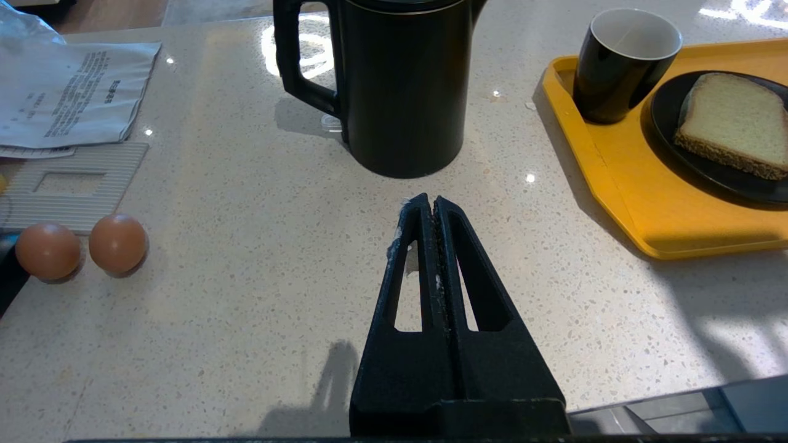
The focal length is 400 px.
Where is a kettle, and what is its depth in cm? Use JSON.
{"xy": [399, 86], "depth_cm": 33.1}
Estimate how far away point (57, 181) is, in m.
0.423
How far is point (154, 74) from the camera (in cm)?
52.0
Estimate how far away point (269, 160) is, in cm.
43.9
